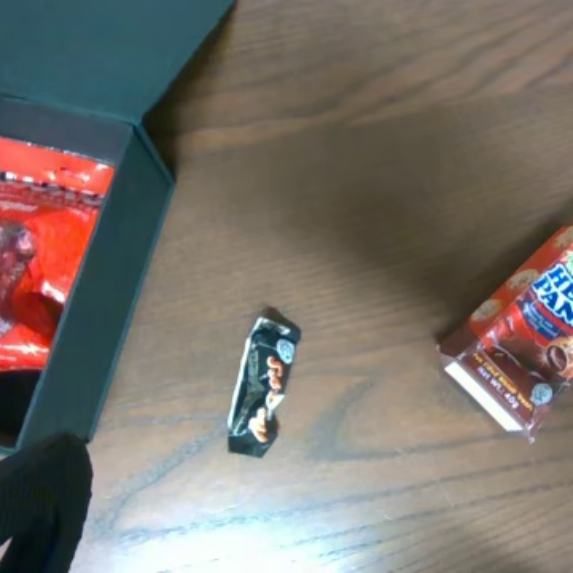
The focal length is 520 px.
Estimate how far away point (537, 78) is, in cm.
39.4
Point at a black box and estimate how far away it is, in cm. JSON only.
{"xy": [45, 72], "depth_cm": 29.2}
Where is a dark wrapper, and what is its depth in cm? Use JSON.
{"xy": [271, 344], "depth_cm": 31.8}
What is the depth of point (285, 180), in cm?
36.3
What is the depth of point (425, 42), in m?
0.396
